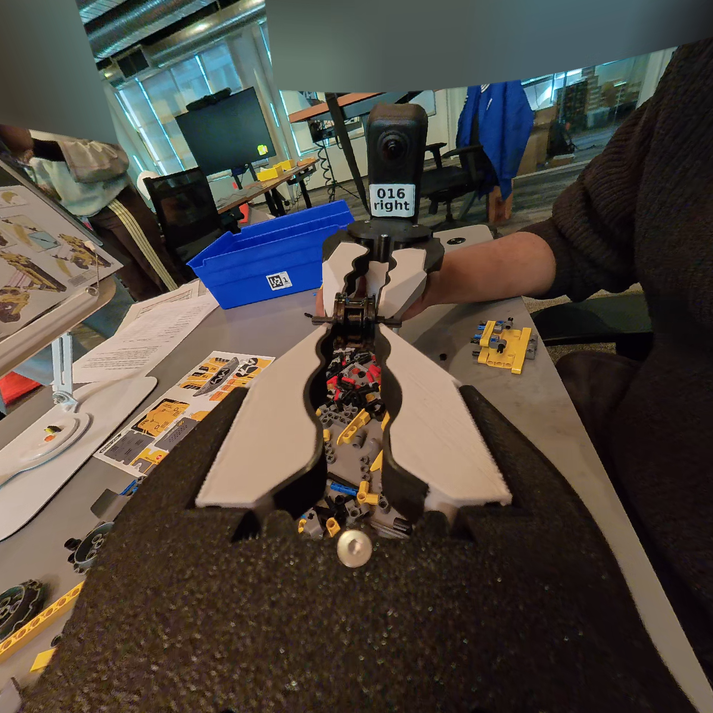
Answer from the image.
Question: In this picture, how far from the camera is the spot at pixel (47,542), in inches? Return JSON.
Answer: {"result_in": 10}

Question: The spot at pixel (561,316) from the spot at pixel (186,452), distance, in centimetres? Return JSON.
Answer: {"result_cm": 52}

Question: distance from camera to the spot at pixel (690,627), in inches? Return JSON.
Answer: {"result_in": 7}

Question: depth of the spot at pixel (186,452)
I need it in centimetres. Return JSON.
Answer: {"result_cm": 7}

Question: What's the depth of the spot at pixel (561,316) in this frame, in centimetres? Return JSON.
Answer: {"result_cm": 45}

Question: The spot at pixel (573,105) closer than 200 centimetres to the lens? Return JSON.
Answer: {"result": false}

